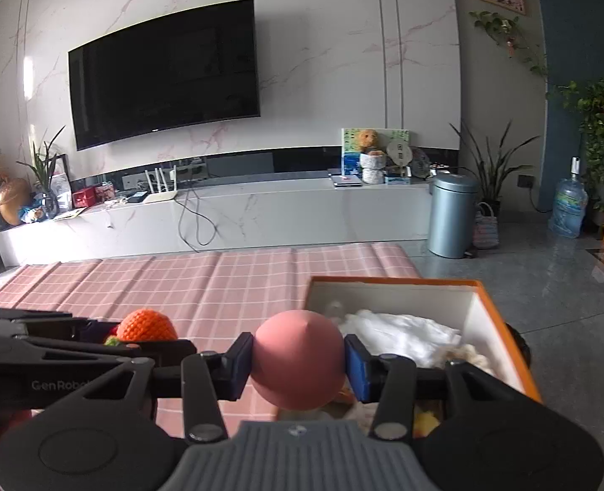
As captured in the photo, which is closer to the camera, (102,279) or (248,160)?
(102,279)

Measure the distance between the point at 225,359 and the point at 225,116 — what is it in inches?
66.29

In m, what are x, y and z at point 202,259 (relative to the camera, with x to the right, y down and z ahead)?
(-0.226, 0.030, 0.694)

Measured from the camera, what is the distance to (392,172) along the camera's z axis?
1.680m

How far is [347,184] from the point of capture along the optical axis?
1.662 meters

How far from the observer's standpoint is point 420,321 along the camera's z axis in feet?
1.069

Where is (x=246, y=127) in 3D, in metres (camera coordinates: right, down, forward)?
(-0.315, -0.678, 1.701)

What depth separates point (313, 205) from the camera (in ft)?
5.340

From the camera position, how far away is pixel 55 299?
1.820ft

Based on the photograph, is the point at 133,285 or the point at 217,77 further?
the point at 217,77

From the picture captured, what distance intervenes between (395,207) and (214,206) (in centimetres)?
95.5

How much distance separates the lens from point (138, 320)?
168 mm

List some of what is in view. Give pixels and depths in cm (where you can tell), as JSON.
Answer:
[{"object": "box", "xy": [483, 319], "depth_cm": 31.6}, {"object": "water jug", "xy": [568, 207]}, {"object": "crocheted fruit", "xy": [147, 328], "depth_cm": 16.7}, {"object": "pink soft ball", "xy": [298, 360], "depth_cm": 11.3}, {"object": "pink checked cloth", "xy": [203, 290], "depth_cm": 57.7}, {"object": "white TV bench", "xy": [220, 219], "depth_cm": 165.0}]

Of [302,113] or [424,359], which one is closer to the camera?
[424,359]

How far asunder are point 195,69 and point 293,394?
177.0cm

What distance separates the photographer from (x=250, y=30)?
1.367 meters

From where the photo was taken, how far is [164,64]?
142.4 centimetres

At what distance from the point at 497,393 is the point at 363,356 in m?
0.049
